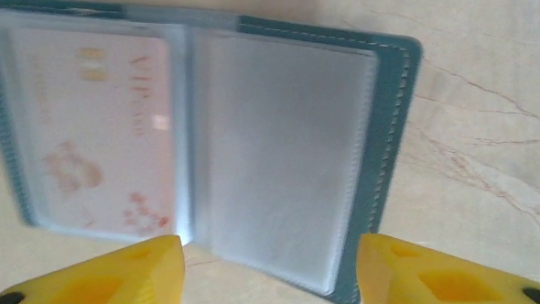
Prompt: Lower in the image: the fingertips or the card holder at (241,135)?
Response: The fingertips.

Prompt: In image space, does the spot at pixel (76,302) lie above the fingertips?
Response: Nope.

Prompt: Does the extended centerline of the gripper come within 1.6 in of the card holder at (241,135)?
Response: Yep.

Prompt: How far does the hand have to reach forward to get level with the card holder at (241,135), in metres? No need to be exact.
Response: 0.04

